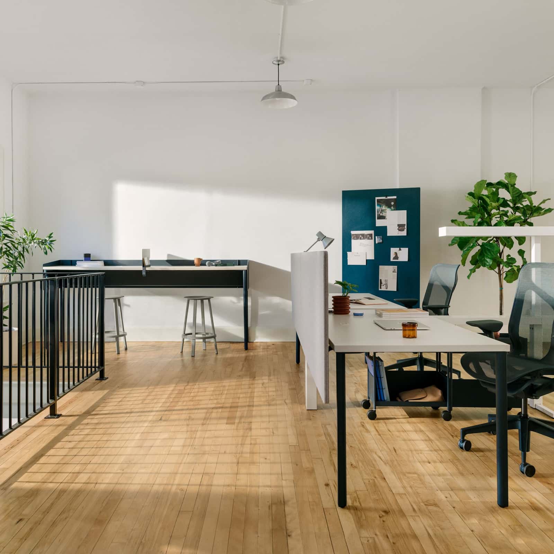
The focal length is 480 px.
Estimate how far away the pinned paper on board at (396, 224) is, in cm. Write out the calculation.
Edge pixels: (396, 210), (396, 236)
Real span ≈ 29.8 cm
Span in pixels = 236 − 210 = 26 px
Depth = focal length × real span / span in pixels = 480 × 29.8 / 26 = 550.2 cm
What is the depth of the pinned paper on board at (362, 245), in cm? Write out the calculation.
Edge pixels: (366, 230), (366, 259)
Real span ≈ 35.1 cm
Span in pixels = 259 − 230 = 29 px
Depth = focal length × real span / span in pixels = 480 × 35.1 / 29 = 581.0 cm
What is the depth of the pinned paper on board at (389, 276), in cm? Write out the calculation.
Edge pixels: (388, 265), (388, 291)
Real span ≈ 29.9 cm
Span in pixels = 291 − 265 = 26 px
Depth = focal length × real span / span in pixels = 480 × 29.9 / 26 = 552.0 cm
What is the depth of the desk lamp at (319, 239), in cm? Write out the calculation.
Edge pixels: (320, 231), (306, 252)
Real span ≈ 19.5 cm
Span in pixels = √((320 − 306)² + (252 − 231)²) = 25 px
Depth = focal length × real span / span in pixels = 480 × 19.5 / 25 = 374.4 cm
